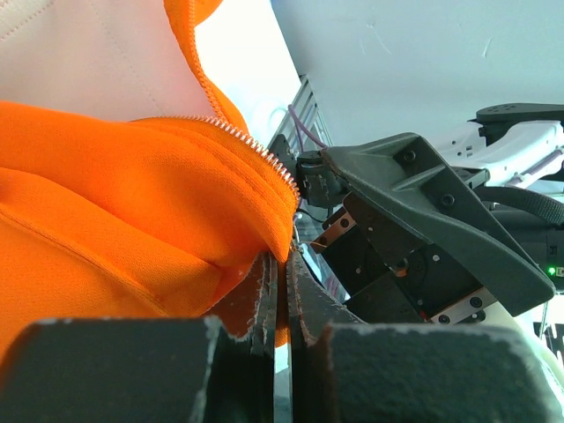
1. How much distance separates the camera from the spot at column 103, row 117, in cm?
33.3
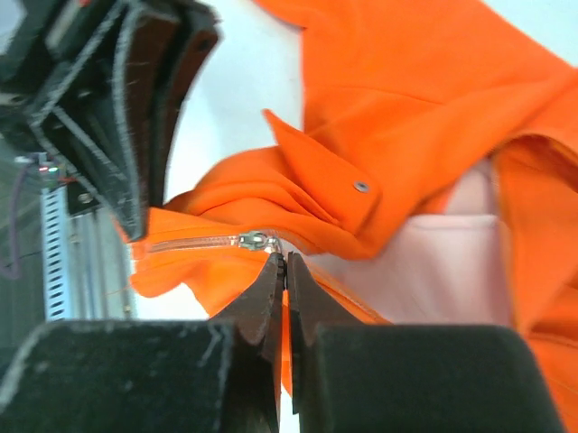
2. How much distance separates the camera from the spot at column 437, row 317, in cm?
27.2
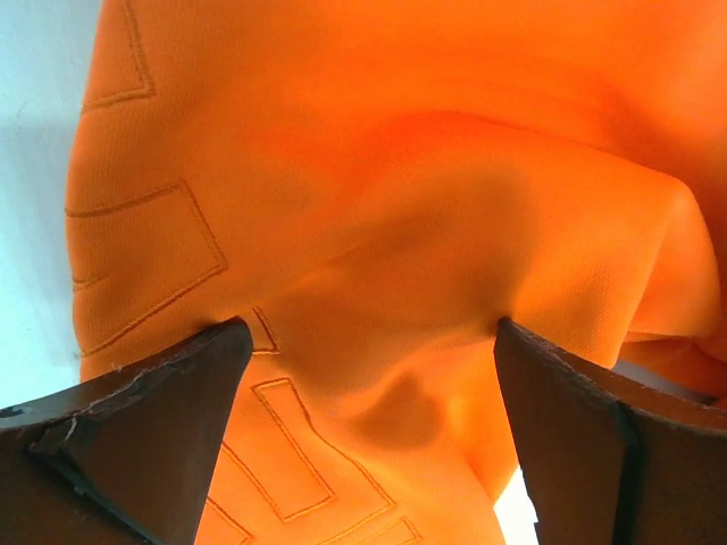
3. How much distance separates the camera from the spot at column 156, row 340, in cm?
12.9
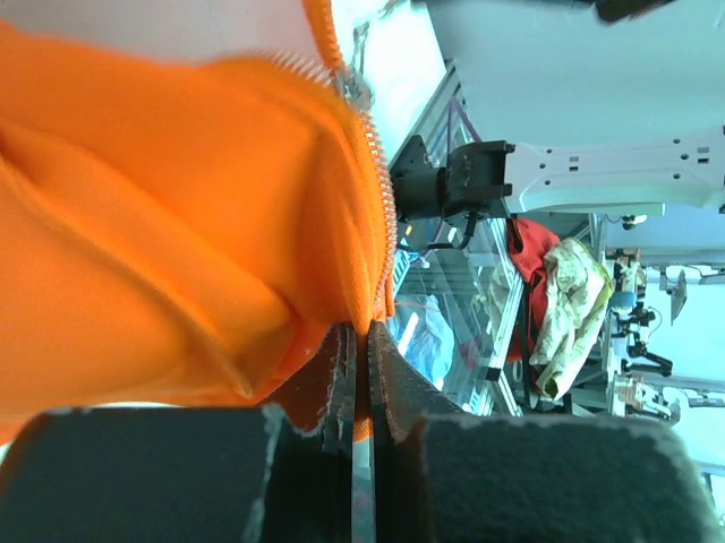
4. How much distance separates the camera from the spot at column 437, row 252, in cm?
68.2
